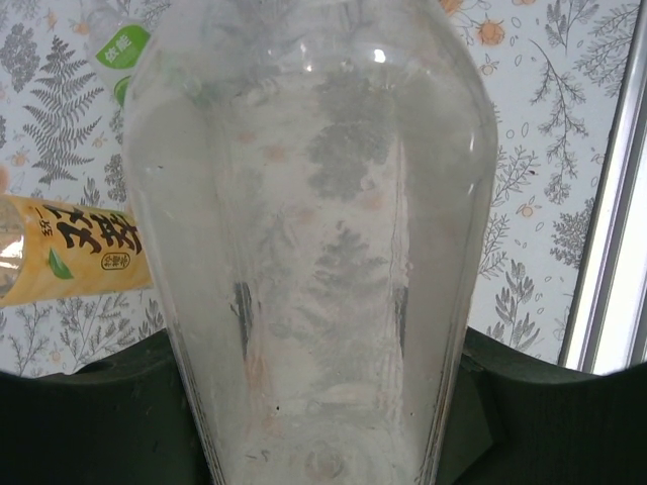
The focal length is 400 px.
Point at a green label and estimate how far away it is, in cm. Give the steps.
Pixel: (119, 55)
Edge pixels: (109, 67), (143, 29)
Size in pixels = sqrt((143 - 109)^2 + (67 - 29)^2) = 51 px
Real size: about 4.3 cm
Distance from the camera = focal length * real size / size in pixels = 400 * 4.3 / 51 = 33.7 cm
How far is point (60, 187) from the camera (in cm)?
40.7
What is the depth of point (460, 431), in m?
0.079
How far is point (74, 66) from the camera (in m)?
0.410
